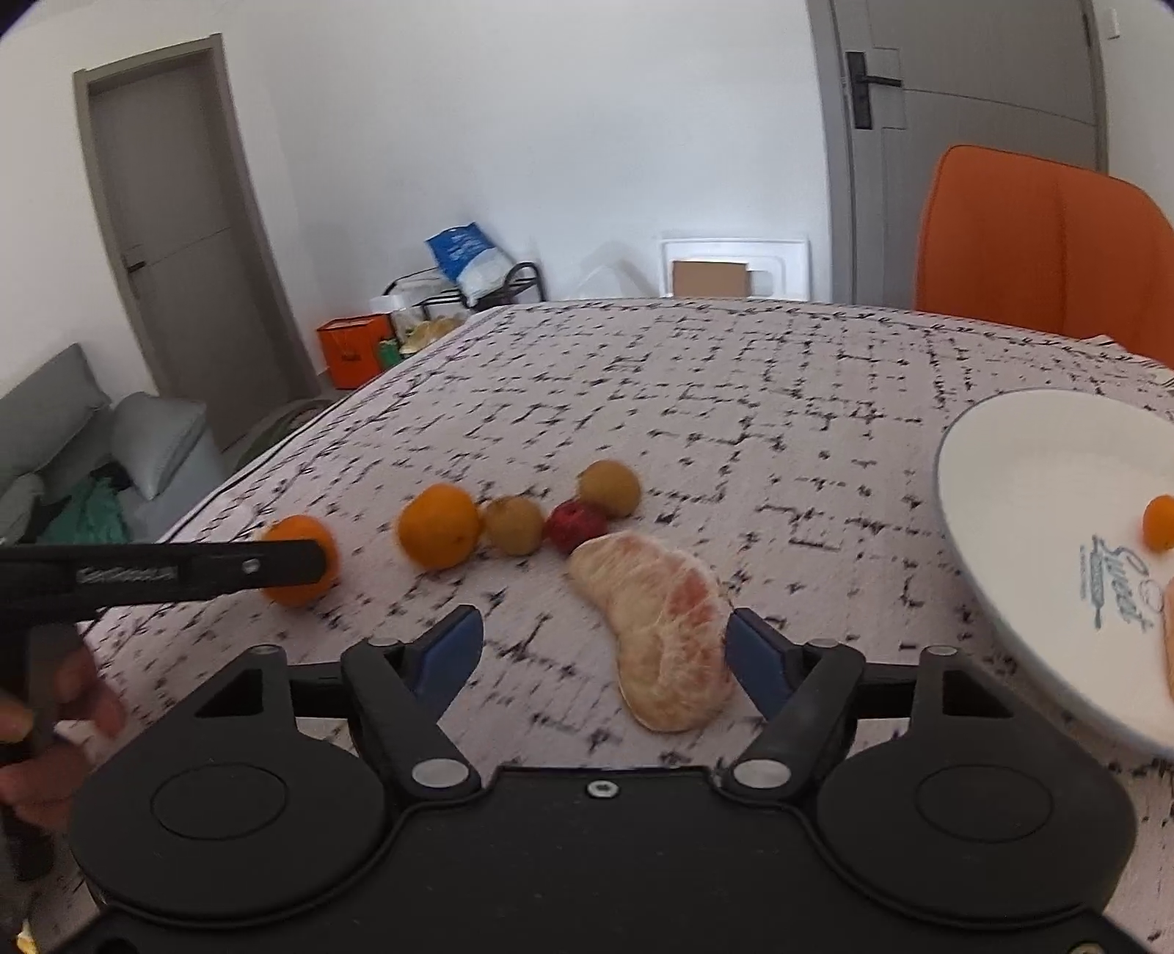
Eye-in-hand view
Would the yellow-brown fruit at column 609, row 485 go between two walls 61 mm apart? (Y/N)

Y

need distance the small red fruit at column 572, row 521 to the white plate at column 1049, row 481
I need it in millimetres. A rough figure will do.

around 222 mm

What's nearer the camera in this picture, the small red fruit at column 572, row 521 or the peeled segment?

the peeled segment

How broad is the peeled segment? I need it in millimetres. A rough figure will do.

around 37 mm

